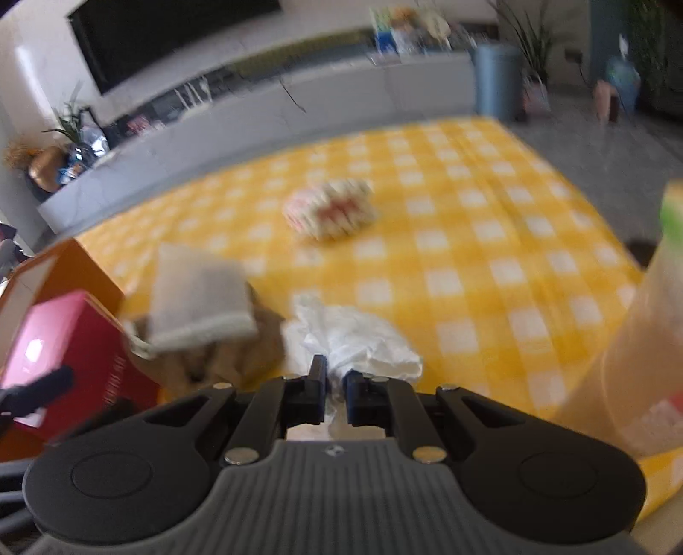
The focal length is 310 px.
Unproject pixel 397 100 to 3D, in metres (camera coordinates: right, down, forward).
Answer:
(0.308, -0.936, 1.393)

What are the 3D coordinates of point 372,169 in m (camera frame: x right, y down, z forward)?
(0.049, -0.158, 0.406)

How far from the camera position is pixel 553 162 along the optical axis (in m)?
1.005

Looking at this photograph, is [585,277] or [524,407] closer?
[524,407]

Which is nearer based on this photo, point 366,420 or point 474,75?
point 366,420

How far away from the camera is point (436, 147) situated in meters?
0.414

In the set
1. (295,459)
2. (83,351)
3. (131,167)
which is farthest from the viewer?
(131,167)

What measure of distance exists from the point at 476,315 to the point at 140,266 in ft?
1.367

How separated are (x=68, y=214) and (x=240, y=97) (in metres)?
1.594

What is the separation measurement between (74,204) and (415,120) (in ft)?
7.457

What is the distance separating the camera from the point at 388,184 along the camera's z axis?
37.5 cm

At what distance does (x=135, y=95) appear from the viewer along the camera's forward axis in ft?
4.637

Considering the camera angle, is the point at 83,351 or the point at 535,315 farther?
the point at 535,315

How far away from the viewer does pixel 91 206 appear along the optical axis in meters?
1.694

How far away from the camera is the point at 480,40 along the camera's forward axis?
123.1 cm

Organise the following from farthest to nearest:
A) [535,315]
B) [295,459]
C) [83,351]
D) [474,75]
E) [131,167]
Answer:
[131,167] → [474,75] → [535,315] → [83,351] → [295,459]

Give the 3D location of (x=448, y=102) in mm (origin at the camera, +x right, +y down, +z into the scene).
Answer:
(577, -957, 1383)

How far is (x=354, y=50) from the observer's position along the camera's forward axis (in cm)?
139.1

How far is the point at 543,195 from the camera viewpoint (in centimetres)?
30.7

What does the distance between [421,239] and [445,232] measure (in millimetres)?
26

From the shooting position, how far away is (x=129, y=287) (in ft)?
1.202

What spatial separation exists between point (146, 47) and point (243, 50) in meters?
0.565

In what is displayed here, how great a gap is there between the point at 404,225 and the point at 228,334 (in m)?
0.205
